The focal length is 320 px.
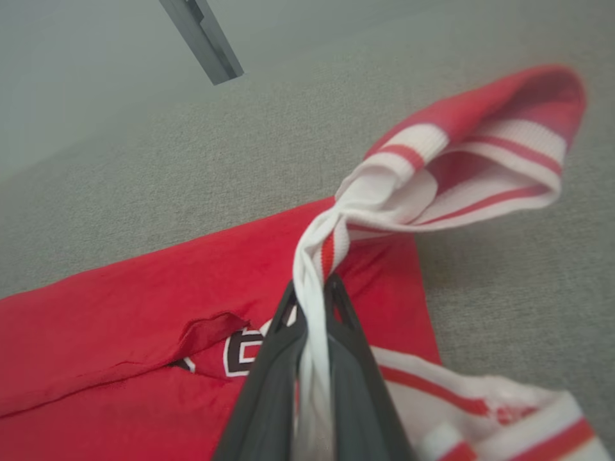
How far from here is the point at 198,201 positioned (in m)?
0.23

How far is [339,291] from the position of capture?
3.44 inches

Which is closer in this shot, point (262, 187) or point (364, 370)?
point (364, 370)

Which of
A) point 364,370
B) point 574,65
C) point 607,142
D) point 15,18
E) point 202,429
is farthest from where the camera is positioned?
point 15,18

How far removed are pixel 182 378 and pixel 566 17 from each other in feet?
1.16

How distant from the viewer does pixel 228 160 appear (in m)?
0.25

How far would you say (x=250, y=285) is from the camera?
0.565ft

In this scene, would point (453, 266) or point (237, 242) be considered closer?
point (453, 266)

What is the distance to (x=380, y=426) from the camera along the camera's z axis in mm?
52

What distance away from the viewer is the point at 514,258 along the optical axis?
14.4 cm

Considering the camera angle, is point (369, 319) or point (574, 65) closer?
point (369, 319)

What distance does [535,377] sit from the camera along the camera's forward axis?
117 mm

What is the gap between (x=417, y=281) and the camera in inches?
5.87

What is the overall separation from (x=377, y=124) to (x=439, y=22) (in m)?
0.14

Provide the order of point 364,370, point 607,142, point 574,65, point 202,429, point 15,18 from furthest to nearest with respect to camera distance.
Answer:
point 15,18 → point 574,65 → point 607,142 → point 202,429 → point 364,370

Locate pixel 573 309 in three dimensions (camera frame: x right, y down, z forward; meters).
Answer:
(0.111, 0.033, 0.126)

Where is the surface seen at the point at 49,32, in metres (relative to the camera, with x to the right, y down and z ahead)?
(-0.468, -0.358, 0.582)

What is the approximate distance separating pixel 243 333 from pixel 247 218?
0.255 feet

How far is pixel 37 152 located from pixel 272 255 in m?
0.94

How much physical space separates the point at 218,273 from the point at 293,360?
12.5 centimetres

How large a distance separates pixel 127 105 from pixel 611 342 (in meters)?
0.83

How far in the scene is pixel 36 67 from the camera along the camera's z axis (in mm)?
633

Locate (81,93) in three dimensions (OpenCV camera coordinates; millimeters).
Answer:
(-473, -287, 676)
